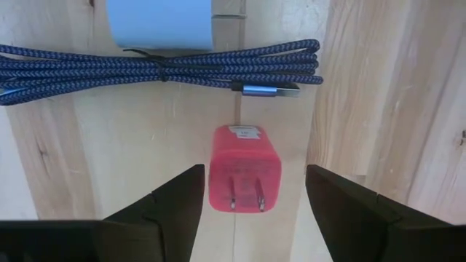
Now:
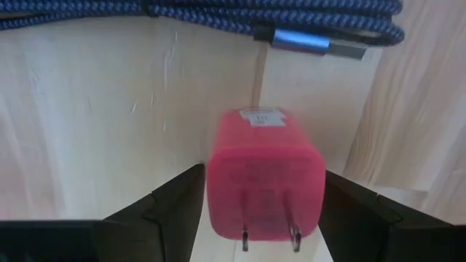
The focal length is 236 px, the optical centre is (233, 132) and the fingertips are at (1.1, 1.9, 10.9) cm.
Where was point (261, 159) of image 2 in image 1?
[242, 160]
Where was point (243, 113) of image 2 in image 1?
[231, 129]
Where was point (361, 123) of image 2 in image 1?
[311, 133]
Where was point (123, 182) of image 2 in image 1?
[146, 186]
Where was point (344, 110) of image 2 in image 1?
[297, 126]
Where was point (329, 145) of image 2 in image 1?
[291, 148]
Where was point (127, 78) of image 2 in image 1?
[147, 118]
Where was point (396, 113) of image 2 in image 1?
[333, 124]
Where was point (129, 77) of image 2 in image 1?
[149, 117]
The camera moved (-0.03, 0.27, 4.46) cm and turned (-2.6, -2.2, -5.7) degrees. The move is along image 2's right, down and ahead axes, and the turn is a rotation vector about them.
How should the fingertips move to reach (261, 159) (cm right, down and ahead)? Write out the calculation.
In image 1: (242, 160)
Lens distortion: small, but there's too little parallax to triangulate reliably
Estimated depth ≈ 6.4 cm
Right of the camera = (x - centre x) * depth / focal length = (261 - 233) * 6.4 / 236 = 0.8 cm
Down from the camera = (y - centre y) * depth / focal length = (159 - 132) * 6.4 / 236 = 0.7 cm
Offset = (right, down, depth) - fingertips = (0.8, 0.7, 6.4) - (1.1, 1.9, 10.9) = (-0.3, -1.2, -4.5) cm
Would closing now pinch that exact spot? no
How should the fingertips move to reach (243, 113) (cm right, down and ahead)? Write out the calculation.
In image 1: (231, 129)
Lens distortion: small
Corrected for the turn = (231, 129) rotated by (2.6, 2.2, 5.7) degrees = (241, 119)
Disparity in y = 119 - 113 = 6 px, too small to triangulate
Estimated depth ≈ 9.3 cm
Right of the camera = (x - centre x) * depth / focal length = (243 - 233) * 9.3 / 236 = 0.4 cm
Down from the camera = (y - centre y) * depth / focal length = (113 - 132) * 9.3 / 236 = -0.7 cm
Offset = (right, down, depth) - fingertips = (0.4, -0.7, 9.3) - (1.1, 1.9, 10.9) = (-0.7, -2.6, -1.6) cm
Would closing now pinch that exact spot? no
